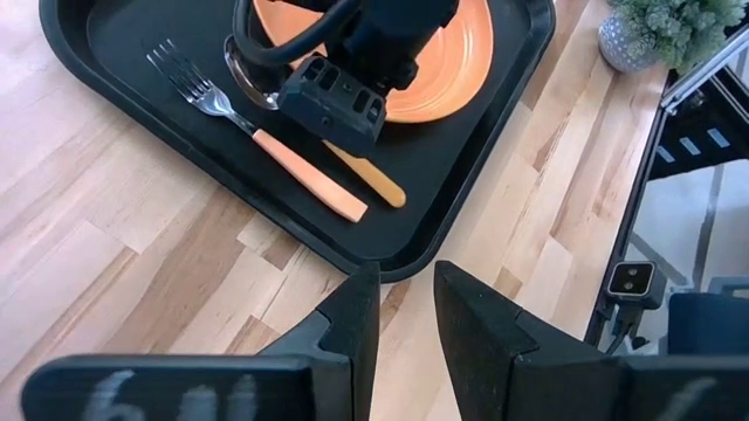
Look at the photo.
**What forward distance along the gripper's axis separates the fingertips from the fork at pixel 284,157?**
211 millimeters.

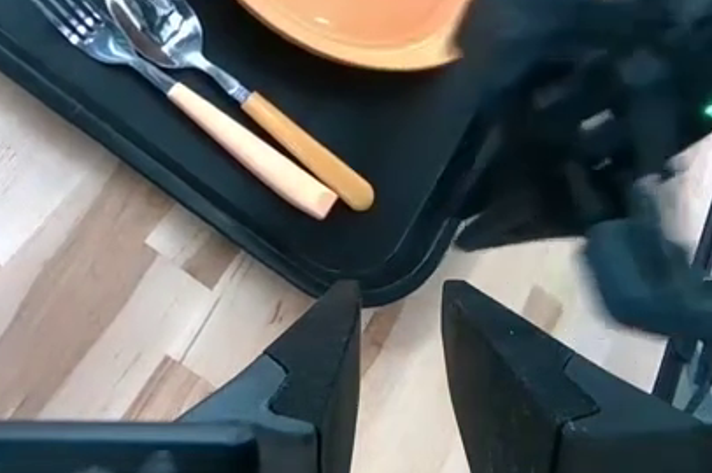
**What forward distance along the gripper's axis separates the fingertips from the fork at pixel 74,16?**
226 millimeters.

